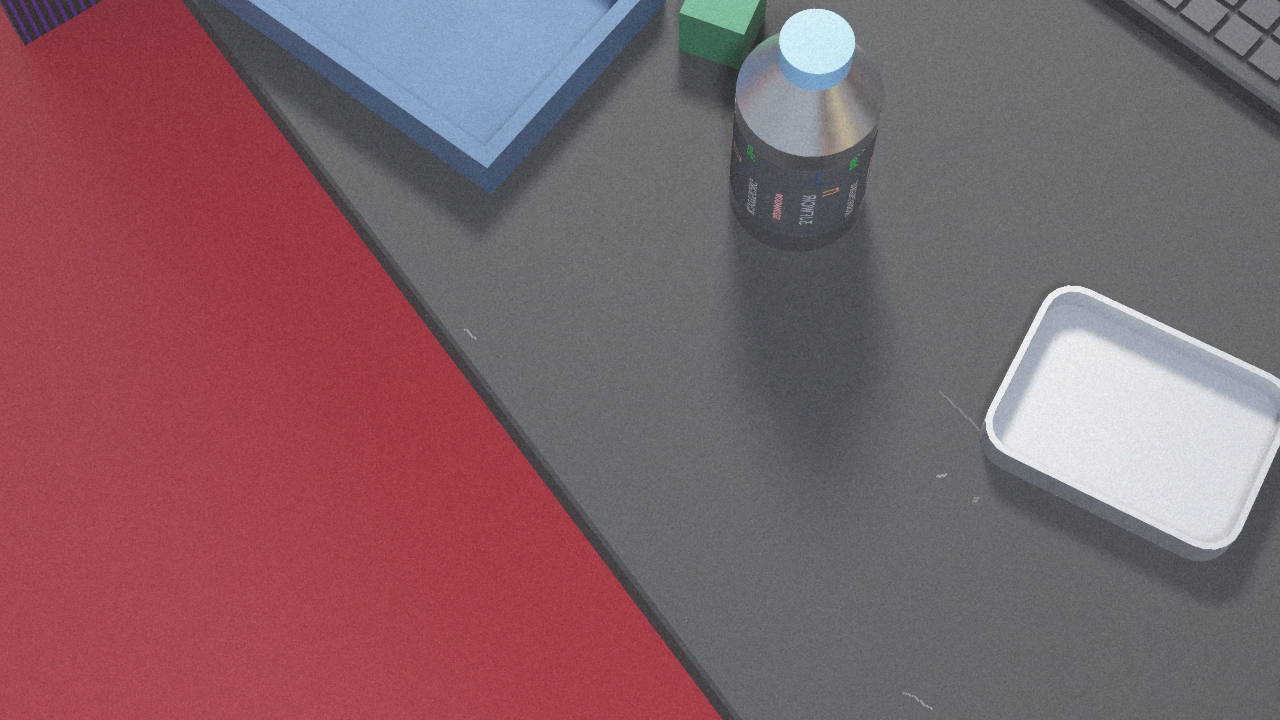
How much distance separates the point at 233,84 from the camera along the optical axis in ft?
6.501

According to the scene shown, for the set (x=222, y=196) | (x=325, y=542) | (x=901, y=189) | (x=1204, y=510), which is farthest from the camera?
(x=222, y=196)

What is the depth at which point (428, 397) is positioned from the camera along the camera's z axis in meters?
1.855

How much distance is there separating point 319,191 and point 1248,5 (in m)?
1.148

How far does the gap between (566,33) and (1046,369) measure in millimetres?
272

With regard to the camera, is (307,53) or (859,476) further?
(307,53)

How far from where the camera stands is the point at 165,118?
196.7 centimetres

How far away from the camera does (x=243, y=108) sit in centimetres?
197.1

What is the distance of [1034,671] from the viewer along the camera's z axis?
33.26 inches

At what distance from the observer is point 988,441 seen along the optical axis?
0.870 m

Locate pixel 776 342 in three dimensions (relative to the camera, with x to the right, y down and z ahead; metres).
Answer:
(0.060, -0.008, 0.902)

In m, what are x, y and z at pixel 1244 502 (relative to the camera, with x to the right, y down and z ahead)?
(0.254, 0.060, 0.861)

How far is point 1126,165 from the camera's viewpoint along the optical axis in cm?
93.5

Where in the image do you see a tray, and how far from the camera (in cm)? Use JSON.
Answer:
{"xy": [1135, 423], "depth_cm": 88.4}

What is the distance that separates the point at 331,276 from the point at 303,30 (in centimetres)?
97.8

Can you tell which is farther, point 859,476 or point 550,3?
point 550,3

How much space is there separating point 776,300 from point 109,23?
4.195ft

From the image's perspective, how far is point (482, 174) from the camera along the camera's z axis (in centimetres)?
91.8
